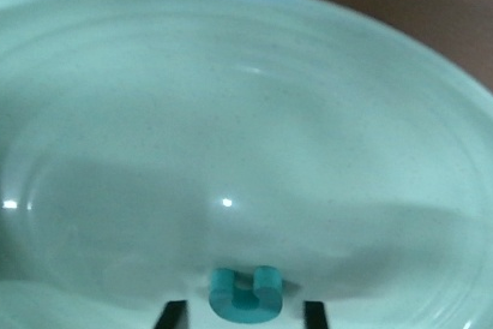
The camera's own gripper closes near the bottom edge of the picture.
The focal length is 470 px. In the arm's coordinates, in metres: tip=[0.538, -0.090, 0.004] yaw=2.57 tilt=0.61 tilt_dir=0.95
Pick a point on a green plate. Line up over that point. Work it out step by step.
Green plate: at (102, 135)
Going straight down, the gripper lands at: (244, 319)
Error right in the image ~ -0.032 m
Error up in the image ~ 0.081 m
Image right, in the arm's axes = (cos(yaw), sin(yaw)) = (cos(2.57), sin(2.57)) = (-0.841, 0.541)
Image up, in the arm's axes = (-sin(yaw), cos(yaw)) = (-0.541, -0.841)
Move = error right * image right + error up * image up = -0.032 * (-0.841, 0.541) + 0.081 * (-0.541, -0.841) = (-0.017, -0.085) m
Goal = tip + move = (0.538, -0.090) + (-0.017, -0.085) = (0.521, -0.175) m
Length of the move = sqrt((-0.017)**2 + (-0.085)**2) = 0.087 m
Already lined up (within 0.02 m)? 0.087 >= 0.02, so no
